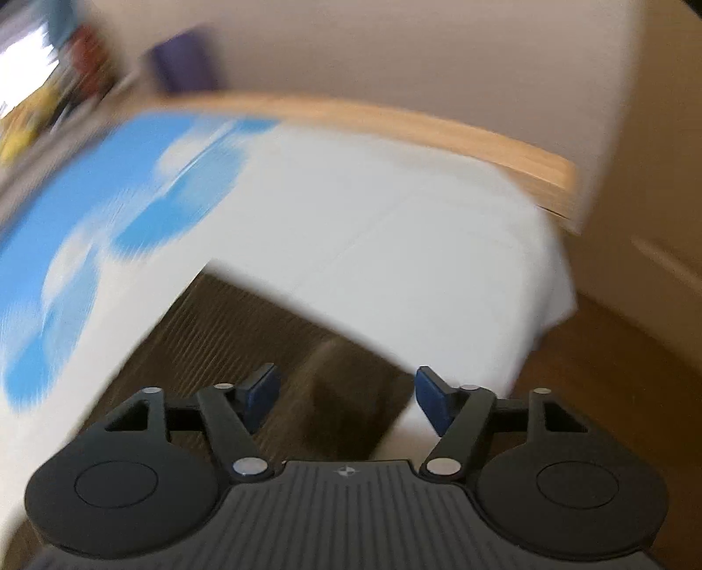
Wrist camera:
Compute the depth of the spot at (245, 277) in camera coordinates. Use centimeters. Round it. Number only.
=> 31
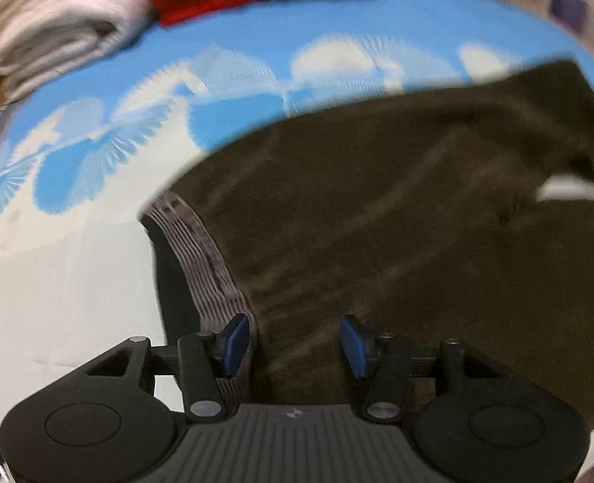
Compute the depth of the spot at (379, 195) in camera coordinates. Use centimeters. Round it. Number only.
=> 18
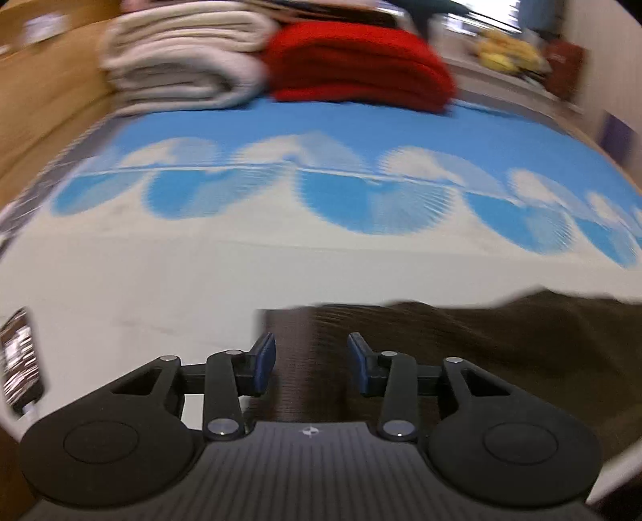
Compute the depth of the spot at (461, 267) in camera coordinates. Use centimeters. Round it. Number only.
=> 38
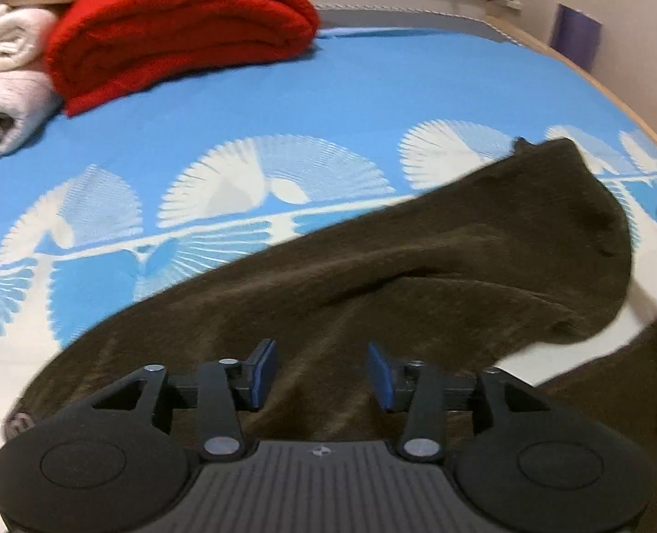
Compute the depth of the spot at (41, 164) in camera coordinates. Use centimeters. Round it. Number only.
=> 43
